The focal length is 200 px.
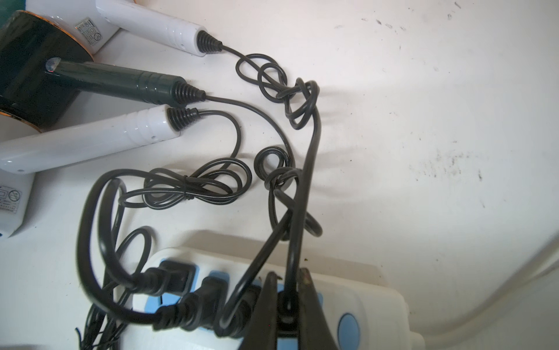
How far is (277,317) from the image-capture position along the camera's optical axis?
0.076 m

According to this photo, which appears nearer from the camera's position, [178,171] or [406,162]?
[406,162]

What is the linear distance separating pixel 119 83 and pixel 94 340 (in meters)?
0.237

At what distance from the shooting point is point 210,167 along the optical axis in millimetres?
202

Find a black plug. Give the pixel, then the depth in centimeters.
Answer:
[285,303], 8.4 centimeters

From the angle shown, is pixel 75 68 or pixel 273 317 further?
pixel 75 68

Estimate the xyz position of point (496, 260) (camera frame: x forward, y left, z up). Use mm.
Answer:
(147, -160, -63)

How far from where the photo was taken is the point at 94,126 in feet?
0.661

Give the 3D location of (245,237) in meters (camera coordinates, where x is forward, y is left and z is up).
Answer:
(0.178, 0.034, -0.056)

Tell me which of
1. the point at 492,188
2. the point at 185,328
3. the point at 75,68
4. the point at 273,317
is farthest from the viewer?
the point at 75,68

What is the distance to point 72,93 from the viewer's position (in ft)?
0.850

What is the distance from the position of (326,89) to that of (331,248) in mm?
163

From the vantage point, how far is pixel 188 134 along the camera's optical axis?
231 mm

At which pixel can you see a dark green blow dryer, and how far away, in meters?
[120,81], 0.229 meters

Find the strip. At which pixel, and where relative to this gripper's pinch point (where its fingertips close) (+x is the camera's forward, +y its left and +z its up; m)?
[363, 297], offset (0.034, -0.052, -0.027)

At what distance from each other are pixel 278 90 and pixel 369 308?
0.681 feet

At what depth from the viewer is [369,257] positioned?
0.523ft

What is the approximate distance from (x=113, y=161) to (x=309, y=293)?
0.263 m

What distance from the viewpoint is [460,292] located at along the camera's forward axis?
14.3 cm

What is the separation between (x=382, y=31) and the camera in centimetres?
25.5
